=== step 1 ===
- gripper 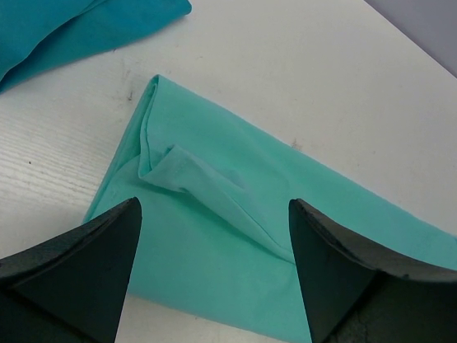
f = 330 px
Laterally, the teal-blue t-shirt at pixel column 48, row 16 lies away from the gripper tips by 4.6 inches left.
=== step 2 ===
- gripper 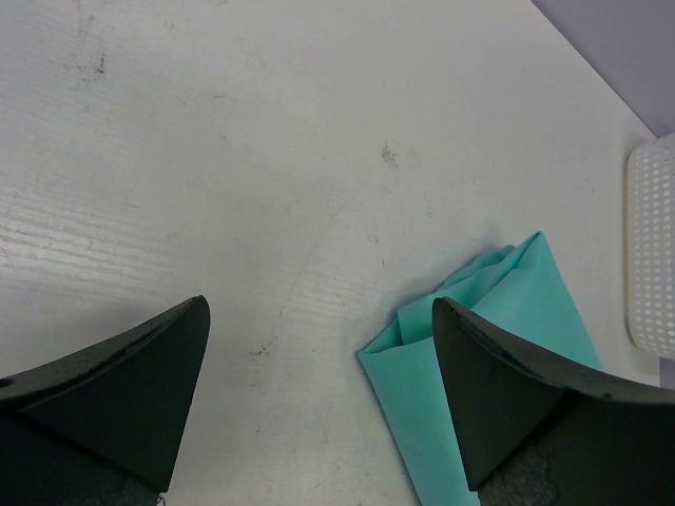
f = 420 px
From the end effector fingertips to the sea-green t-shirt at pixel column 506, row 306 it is 7.9 inches.
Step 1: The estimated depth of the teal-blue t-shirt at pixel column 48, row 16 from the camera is 8.5 inches.
